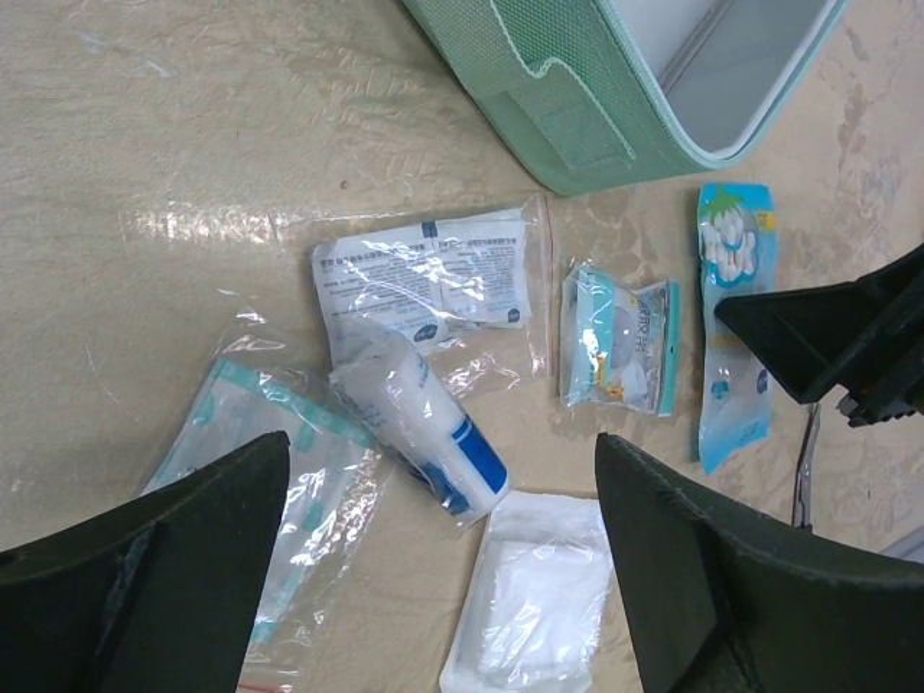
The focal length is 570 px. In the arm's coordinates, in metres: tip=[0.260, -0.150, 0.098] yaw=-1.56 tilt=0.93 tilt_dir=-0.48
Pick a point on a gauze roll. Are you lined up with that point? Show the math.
Gauze roll: at (390, 386)
Where the gripper would land if lowered straight down: (355, 412)
Offset right in the picture ≈ 0.009 m
Offset up in the picture ≈ 0.010 m
Picture right, in the arm's axes = (cos(yaw), sin(yaw)) = (cos(-1.56), sin(-1.56)) = (0.011, -1.000)
Picture up, in the arm's axes = (-sin(yaw), cos(yaw)) = (1.000, 0.011)
Move = offset right * picture right + offset up * picture up = 0.009 * (0.011, -1.000) + 0.010 * (1.000, 0.011) = (0.010, -0.009) m
Goal = tip + move = (0.260, -0.150) + (0.010, -0.009) = (0.270, -0.159) m
Length of the move = sqrt(0.010^2 + (-0.009)^2) = 0.013 m
Lined up (within 0.02 m)? 0.013 < 0.02, so yes
